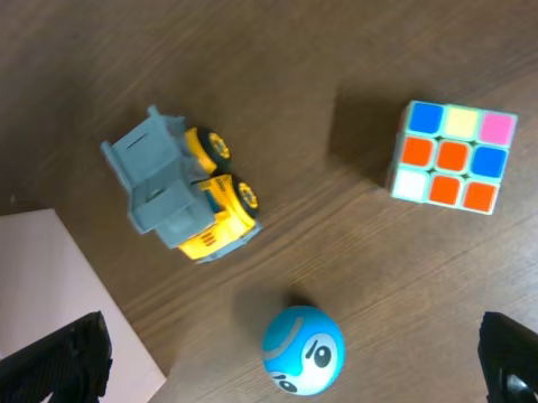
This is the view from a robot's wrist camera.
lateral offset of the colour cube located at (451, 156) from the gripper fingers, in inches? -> Roughly 3.6 inches to the right for the colour cube located at (451, 156).
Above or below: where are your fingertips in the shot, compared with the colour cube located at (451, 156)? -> The fingertips appear below the colour cube located at (451, 156) in the shot.
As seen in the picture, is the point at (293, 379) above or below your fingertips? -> In the picture, the point at (293, 379) is below the fingertips.
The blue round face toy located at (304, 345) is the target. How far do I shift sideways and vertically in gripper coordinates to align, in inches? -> To line the gripper up with the blue round face toy located at (304, 345) in its own frame, it should move 0.5 inches to the right and 4.3 inches down.
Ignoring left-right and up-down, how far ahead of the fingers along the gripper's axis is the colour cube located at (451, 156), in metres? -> 0.122 metres ahead.
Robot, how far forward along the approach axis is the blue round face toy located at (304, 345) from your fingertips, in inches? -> 4.0 inches along the approach axis.
